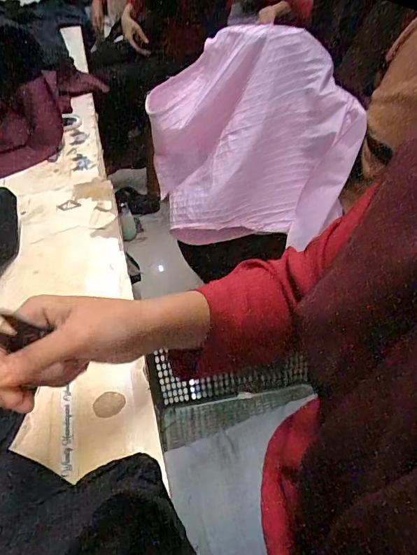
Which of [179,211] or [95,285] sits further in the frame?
[179,211]

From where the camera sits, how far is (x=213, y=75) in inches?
29.03

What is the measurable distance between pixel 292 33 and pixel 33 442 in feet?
2.424

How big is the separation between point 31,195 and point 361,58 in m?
0.615

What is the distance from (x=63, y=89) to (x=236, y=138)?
39.6 cm

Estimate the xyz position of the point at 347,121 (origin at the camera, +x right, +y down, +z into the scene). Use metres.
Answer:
(0.251, -0.283, 0.753)

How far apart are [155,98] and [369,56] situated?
395 millimetres

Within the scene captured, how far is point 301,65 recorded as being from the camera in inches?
28.59

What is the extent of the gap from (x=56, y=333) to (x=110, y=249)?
0.887 feet

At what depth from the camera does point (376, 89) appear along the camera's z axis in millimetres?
746

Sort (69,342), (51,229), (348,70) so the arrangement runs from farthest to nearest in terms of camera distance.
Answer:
1. (348,70)
2. (51,229)
3. (69,342)

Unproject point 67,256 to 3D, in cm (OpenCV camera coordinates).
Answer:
(-17.2, -2.5, 50.7)

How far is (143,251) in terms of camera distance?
5.857 feet

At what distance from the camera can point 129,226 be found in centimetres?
171.0

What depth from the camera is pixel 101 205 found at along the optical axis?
1.912ft

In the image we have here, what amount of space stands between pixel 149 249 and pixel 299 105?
1.137 meters

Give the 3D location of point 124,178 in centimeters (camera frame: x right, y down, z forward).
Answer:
(-40.0, -46.9, 196.9)

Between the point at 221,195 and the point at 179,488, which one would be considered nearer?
the point at 179,488

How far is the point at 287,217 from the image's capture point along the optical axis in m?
0.864

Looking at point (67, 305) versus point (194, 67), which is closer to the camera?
point (67, 305)

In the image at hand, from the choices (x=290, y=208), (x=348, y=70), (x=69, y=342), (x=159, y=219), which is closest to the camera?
(x=69, y=342)

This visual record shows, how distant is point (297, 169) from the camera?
82.4cm

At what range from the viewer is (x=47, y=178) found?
65.4cm
